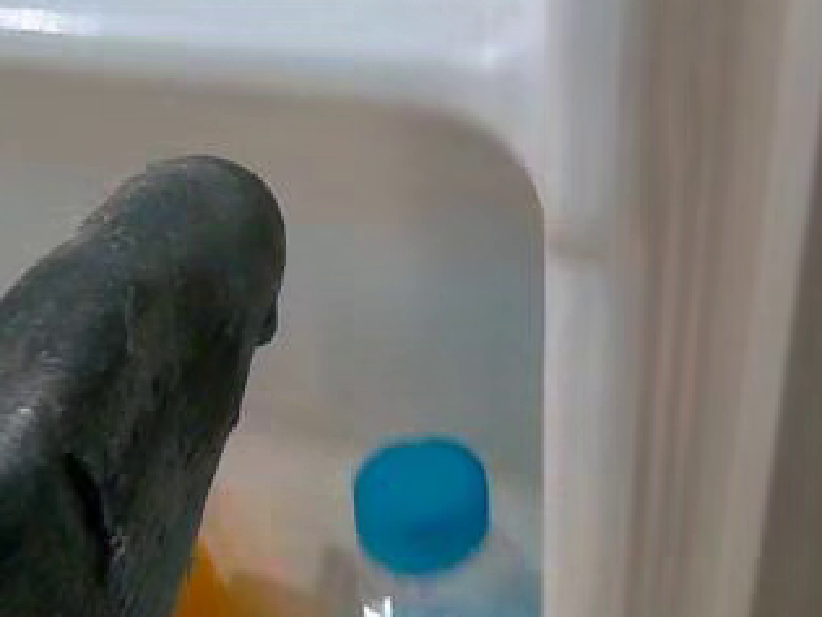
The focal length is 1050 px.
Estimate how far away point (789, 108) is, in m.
0.137
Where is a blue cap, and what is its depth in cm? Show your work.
Position in the image: (420, 493)
Opposite edges: (421, 438), (421, 574)
Size in pixels = 574 - 438 = 136 px
Physical size: about 2.7 cm
Depth = focal length * physical size / size in pixels = 1050 * 2.7 / 136 = 20.8 cm
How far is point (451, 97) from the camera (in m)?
0.157
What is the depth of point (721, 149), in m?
0.139
